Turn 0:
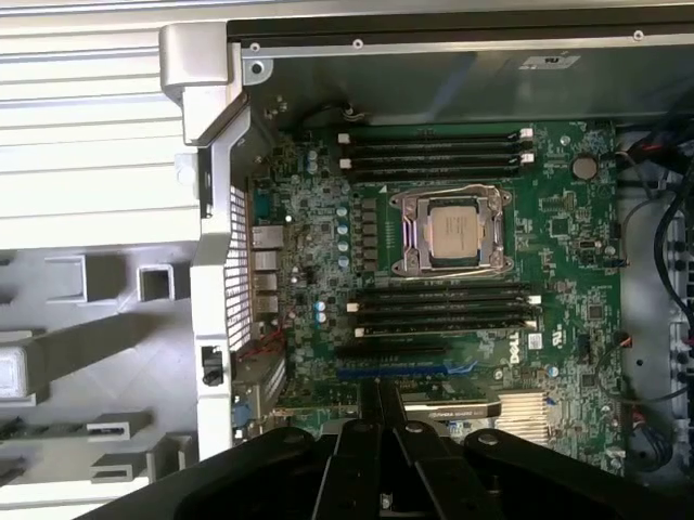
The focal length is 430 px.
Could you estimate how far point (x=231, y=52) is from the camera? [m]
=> Approximately 0.208 meters.
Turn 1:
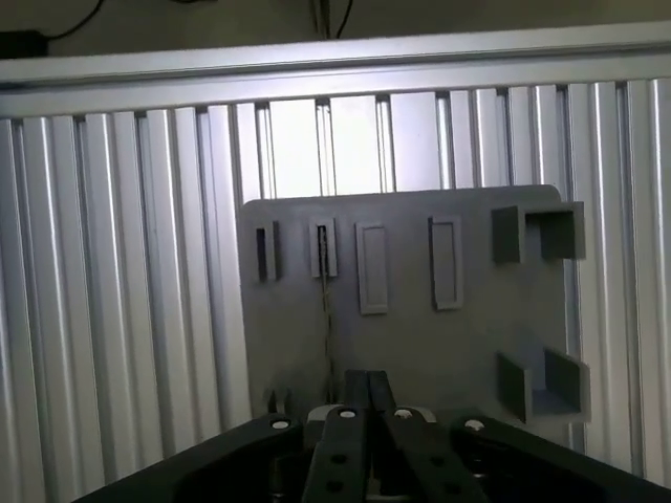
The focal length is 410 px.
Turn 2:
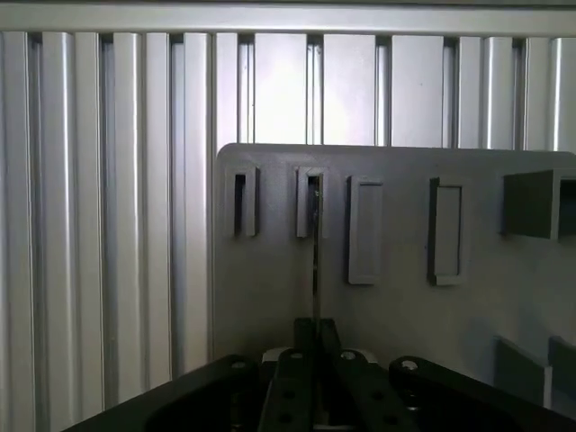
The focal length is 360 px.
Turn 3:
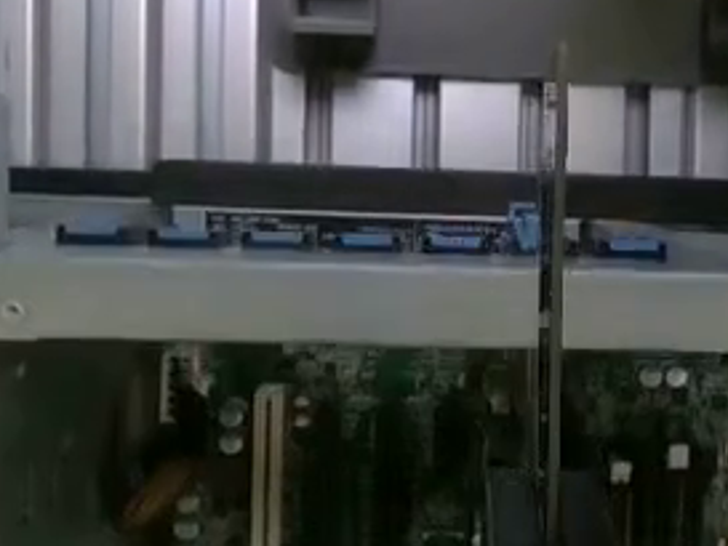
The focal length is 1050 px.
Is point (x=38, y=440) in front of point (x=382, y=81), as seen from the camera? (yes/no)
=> Yes.
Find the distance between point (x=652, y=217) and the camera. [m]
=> Approximately 0.369 meters.
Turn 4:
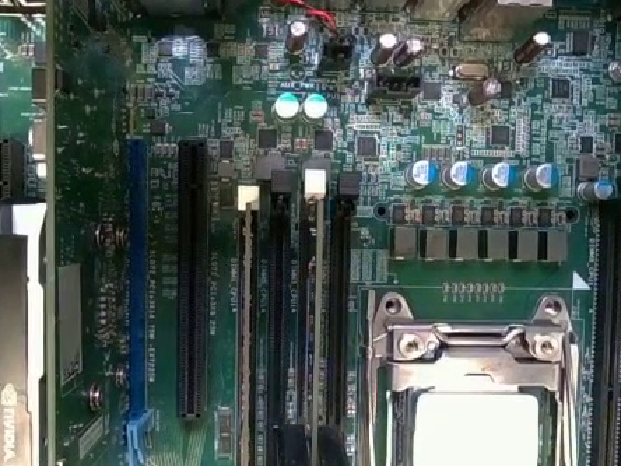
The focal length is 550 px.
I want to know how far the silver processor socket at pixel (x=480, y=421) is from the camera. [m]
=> Approximately 0.184 meters.
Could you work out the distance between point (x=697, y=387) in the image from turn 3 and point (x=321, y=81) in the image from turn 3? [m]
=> Approximately 0.175 meters.
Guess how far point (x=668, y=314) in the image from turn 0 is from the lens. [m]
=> Approximately 0.354 meters.
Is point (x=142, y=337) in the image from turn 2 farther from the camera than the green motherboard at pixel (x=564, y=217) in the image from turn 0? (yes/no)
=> No.
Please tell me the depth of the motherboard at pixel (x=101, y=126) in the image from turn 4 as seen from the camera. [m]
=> Approximately 0.141 meters.
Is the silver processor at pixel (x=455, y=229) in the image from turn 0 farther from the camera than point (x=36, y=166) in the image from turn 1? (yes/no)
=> Yes.
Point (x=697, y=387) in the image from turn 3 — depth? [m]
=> Approximately 0.372 meters.
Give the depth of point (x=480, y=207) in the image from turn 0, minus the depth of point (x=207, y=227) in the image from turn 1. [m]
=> 0.078 meters.
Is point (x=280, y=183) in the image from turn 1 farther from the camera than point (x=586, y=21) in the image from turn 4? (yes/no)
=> Yes.
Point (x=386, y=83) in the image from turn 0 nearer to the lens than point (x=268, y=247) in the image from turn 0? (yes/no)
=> Yes.
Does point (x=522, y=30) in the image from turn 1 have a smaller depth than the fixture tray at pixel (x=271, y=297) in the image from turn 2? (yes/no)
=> No.
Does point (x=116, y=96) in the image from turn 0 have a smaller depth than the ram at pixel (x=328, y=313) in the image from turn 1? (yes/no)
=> No.
